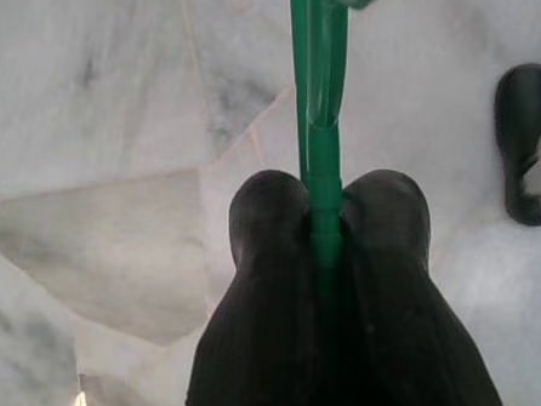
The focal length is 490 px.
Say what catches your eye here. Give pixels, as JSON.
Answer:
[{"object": "slim green plastic hanger", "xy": [315, 43]}]

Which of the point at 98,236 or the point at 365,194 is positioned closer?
the point at 365,194

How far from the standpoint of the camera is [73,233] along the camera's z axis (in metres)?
0.717

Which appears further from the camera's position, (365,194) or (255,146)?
(255,146)

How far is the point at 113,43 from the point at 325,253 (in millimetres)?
648

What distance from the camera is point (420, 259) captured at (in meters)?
0.074

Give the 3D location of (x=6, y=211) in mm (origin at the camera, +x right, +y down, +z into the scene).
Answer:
(-394, 13, 729)

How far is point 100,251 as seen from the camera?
0.715 meters

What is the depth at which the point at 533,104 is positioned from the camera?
0.545m

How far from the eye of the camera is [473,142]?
1.898 feet

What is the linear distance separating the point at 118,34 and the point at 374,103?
34.6 cm

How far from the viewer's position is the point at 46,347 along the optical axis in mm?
770

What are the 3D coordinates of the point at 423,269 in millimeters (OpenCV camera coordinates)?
(23, 10, 72)

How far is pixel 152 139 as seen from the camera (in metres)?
0.665

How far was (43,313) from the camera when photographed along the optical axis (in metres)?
0.758

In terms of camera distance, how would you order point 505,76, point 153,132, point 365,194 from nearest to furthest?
point 365,194 < point 505,76 < point 153,132

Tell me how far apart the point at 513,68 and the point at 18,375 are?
0.851m

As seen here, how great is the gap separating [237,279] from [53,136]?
695 millimetres
